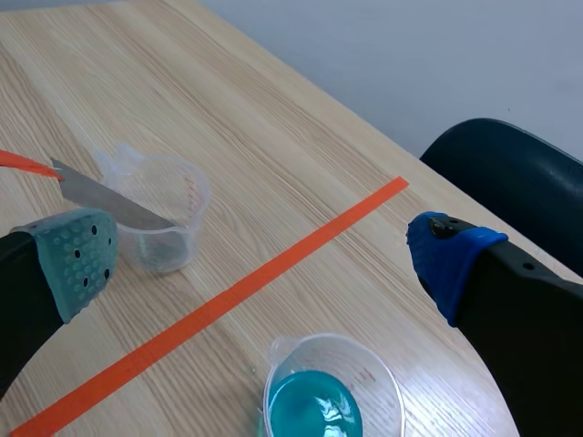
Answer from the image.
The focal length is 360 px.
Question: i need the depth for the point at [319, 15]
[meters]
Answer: 0.856 meters

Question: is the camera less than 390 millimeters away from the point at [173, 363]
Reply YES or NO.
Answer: YES

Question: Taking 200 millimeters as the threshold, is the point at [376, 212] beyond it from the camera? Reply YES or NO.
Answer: YES

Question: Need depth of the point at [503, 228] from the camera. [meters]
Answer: 0.502 meters

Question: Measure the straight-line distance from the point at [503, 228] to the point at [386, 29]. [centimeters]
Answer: 63.4 centimeters

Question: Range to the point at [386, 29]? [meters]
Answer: 0.897 meters

